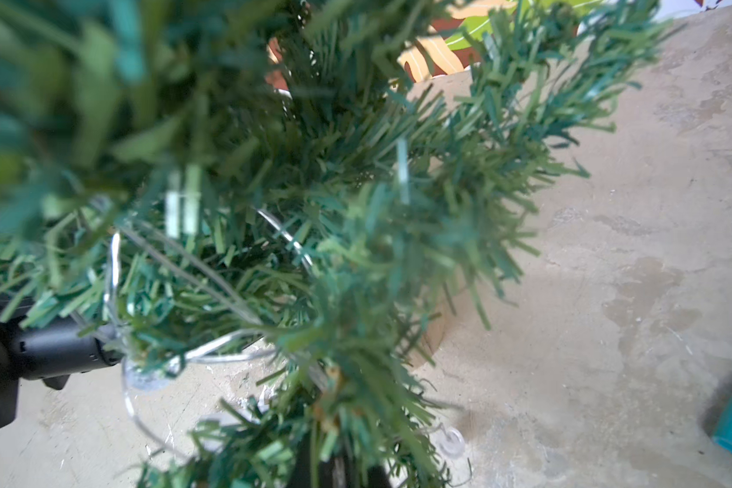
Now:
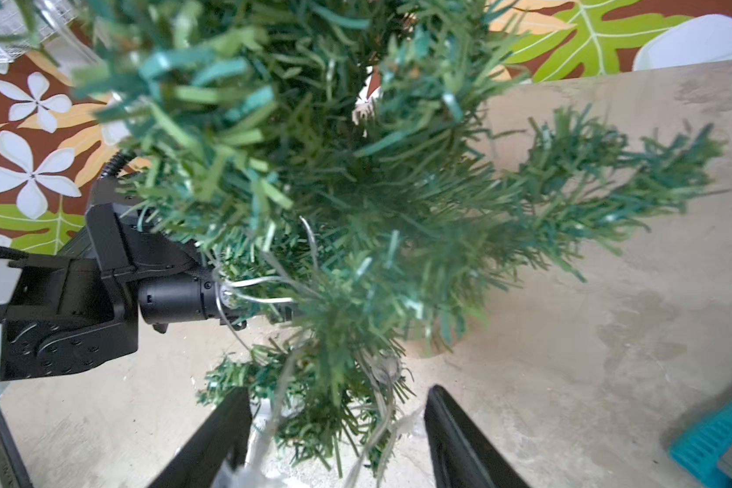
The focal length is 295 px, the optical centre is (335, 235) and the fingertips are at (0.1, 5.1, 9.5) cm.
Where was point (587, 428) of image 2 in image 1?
[617, 425]
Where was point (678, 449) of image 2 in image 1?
[724, 433]
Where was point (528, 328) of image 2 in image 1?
[528, 318]
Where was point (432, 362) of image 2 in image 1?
[431, 376]
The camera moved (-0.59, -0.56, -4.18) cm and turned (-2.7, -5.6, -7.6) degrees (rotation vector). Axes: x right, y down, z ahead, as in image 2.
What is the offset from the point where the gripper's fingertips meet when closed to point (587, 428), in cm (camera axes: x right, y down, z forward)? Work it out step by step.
In image 1: (617, 425)
Lens distortion: small
Corrected for the turn = (617, 425) rotated by (2.7, 5.6, 7.6) degrees = (637, 463)
Parallax in x = 637 - 587 = 50 px
Pixels from centre = 637 - 335 = 302 px
Depth = (focal length * move right - pixels from centre * move ahead) / parallax = (295 * (-0.59) - 302 * (-4.18)) / 50 = (-174.05 - (-1262.36)) / 50 = 1088.31 / 50 = 21.8 cm
Right of the camera ≈ 18.7 cm
Down from the camera ≈ 13.3 cm
Offset = (right, down, depth) - fingertips = (18.7, 13.3, 21.8) - (0.1, 5.1, 9.5) = (18.6, 8.2, 12.3) cm
Between the fingers? no
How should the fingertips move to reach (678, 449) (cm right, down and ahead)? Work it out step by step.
In image 1: (724, 433)
Lens distortion: small
Corrected for the turn = (724, 433) rotated by (2.7, 5.6, 7.6) degrees = (763, 496)
Parallax in x = 763 - 678 = 85 px
Pixels from centre = 763 - 335 = 428 px
Depth = (focal length * move right - pixels from centre * move ahead) / parallax = (295 * (-0.59) - 428 * (-4.18)) / 85 = (-174.05 - (-1789.04)) / 85 = 1614.99 / 85 = 19.0 cm
Right of the camera ≈ 22.2 cm
Down from the camera ≈ 12.8 cm
Offset = (right, down, depth) - fingertips = (22.2, 12.8, 19.0) - (0.1, 5.1, 9.5) = (22.1, 7.7, 9.5) cm
Between the fingers? no
